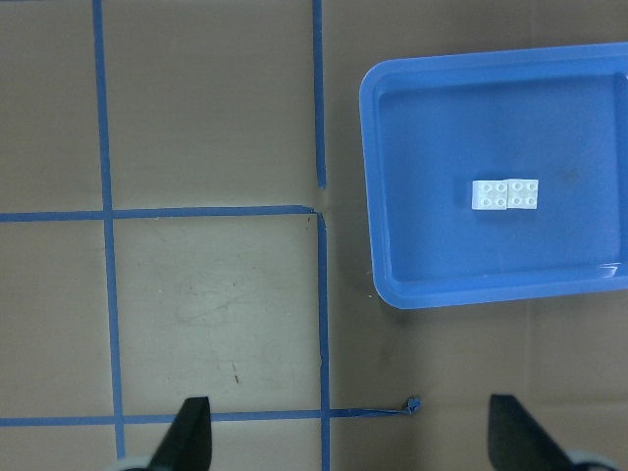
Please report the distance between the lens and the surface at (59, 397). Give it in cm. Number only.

52.5

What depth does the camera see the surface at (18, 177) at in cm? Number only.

50.5

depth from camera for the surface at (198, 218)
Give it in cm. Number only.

51.3

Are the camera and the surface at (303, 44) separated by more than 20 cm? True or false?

True.

